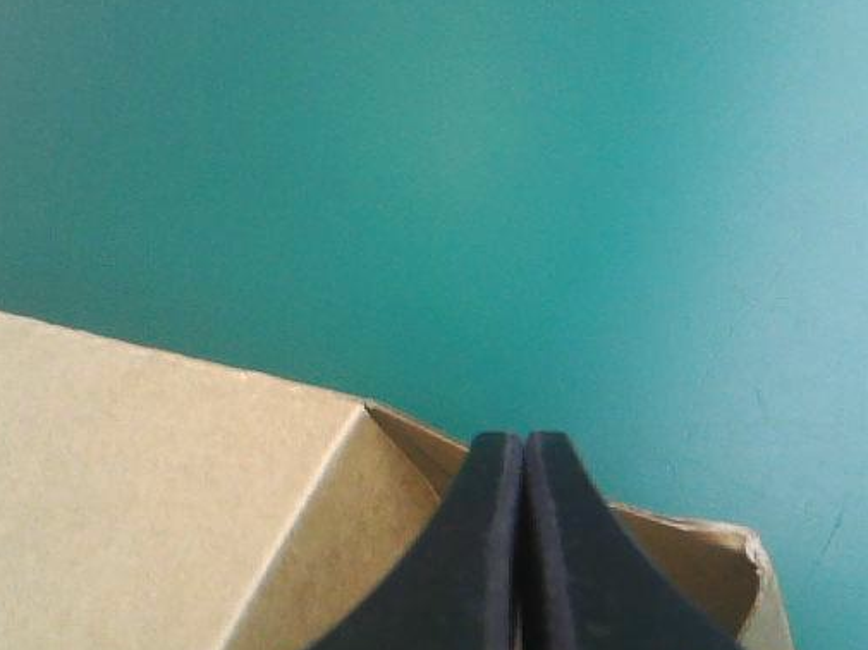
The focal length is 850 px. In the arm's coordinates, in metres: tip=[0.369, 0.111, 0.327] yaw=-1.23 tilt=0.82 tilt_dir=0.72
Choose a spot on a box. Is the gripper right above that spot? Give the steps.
Box: pixel (138, 499)
Going straight down, the gripper lands at: (736, 575)
Error right in the picture ~ -0.123 m
Error up in the picture ~ 0.009 m
Picture right, in the arm's axes = (cos(yaw), sin(yaw)) = (cos(-1.23), sin(-1.23)) = (0.334, -0.942)
Picture up, in the arm's axes = (-sin(yaw), cos(yaw)) = (0.942, 0.334)
Move = error right * picture right + error up * picture up = -0.123 * (0.334, -0.942) + 0.009 * (0.942, 0.334) = (-0.033, 0.119) m
Target = tip + move = (0.369, 0.111) + (-0.033, 0.119) = (0.336, 0.230) m
Length of the move = sqrt((-0.033)**2 + 0.119**2) = 0.123 m
Lined up (within 0.02 m)? 0.123 >= 0.02, so no
